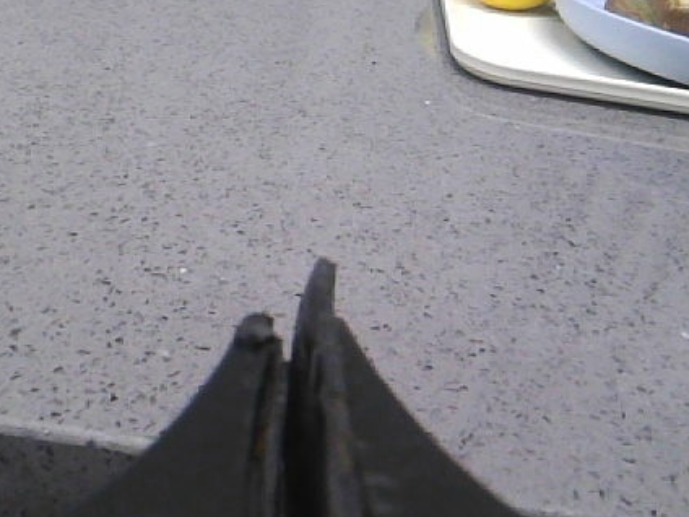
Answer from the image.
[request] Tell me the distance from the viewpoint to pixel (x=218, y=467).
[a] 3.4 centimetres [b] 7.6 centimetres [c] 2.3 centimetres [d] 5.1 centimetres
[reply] b
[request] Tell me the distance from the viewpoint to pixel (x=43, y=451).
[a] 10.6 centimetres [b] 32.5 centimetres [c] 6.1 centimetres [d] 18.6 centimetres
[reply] d
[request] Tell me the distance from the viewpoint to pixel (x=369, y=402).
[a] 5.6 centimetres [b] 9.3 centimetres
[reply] b
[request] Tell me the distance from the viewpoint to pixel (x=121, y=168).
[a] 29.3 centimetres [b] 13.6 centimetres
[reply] a
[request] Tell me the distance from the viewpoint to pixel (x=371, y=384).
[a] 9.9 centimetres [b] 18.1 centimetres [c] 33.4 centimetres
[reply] a
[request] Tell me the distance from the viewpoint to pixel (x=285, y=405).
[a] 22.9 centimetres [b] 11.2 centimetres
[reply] b
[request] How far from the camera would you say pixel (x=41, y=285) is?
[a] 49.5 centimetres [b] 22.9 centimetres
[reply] b
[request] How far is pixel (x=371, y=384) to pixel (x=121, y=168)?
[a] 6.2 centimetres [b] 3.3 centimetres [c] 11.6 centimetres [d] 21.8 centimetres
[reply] d
